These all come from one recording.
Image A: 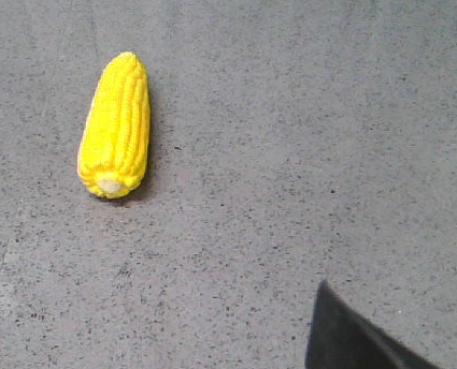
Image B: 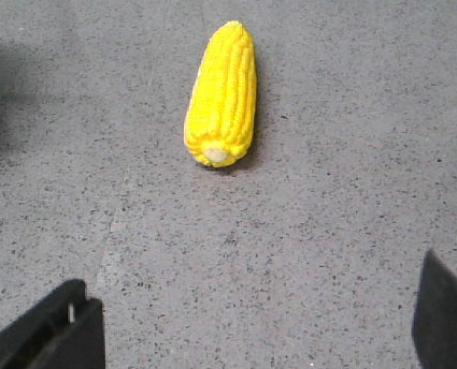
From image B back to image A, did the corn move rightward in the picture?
no
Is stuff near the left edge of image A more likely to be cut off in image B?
no
